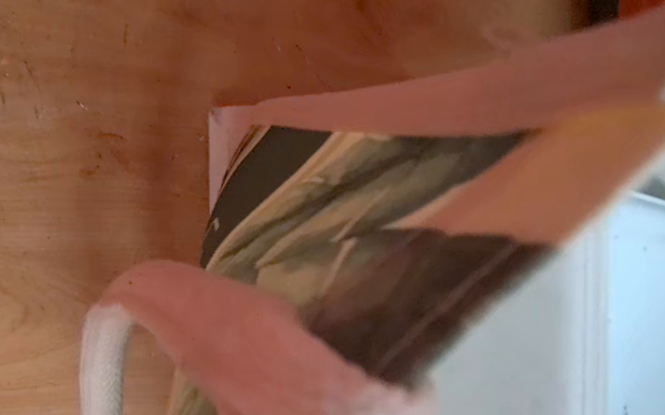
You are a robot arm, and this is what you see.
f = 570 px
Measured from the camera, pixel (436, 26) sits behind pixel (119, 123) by 64 mm.
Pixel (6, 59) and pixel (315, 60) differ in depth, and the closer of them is pixel (6, 59).
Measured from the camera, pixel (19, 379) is 274 mm away.
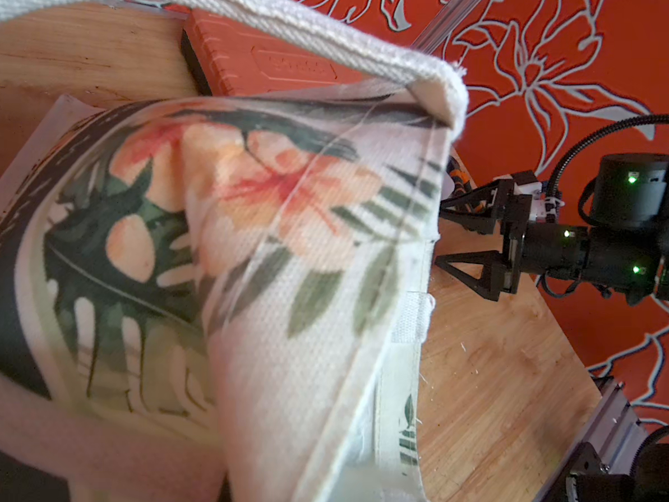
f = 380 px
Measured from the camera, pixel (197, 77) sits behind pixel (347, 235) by 368 mm.
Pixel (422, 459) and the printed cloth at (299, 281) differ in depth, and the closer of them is the printed cloth at (299, 281).
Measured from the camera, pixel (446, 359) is 522 mm away.
